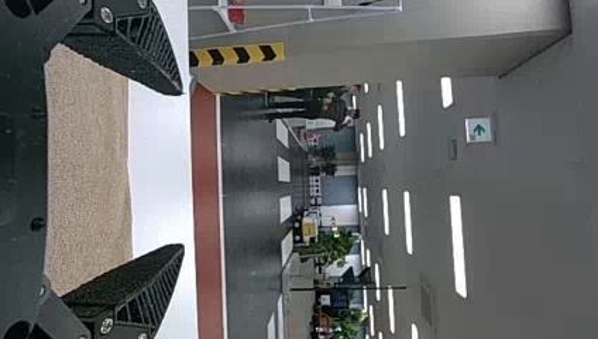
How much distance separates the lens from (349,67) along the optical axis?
243.4 cm

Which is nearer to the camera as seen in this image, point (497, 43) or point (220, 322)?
point (497, 43)

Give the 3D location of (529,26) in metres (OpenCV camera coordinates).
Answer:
(1.489, -0.936, 1.999)

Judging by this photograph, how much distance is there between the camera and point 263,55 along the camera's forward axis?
2186 mm

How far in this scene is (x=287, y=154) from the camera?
326.31 inches

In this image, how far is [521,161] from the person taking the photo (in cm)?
256.4

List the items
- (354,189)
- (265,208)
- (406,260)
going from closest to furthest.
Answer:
(265,208) < (406,260) < (354,189)

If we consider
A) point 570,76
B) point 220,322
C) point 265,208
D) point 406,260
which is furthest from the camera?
point 406,260

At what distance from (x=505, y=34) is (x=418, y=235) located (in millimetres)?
4347

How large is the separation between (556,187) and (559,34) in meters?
1.044

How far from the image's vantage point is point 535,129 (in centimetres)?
237.3

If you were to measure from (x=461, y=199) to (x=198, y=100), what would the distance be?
3.217 m

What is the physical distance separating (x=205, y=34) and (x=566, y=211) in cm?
280.8

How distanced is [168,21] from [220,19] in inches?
71.52

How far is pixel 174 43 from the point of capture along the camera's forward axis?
0.552 metres

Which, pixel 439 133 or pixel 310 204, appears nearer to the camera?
pixel 439 133

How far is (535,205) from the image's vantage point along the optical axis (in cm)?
241.5

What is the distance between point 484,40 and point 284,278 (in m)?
5.699

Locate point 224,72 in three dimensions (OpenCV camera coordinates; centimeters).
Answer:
(-62.6, -76.0, 243.3)

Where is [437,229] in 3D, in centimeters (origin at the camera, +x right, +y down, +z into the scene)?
(206.0, 93.9, 467.9)

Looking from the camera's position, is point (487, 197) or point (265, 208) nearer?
point (487, 197)

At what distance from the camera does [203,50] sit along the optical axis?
2.191 m

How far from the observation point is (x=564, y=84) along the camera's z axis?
2055 millimetres
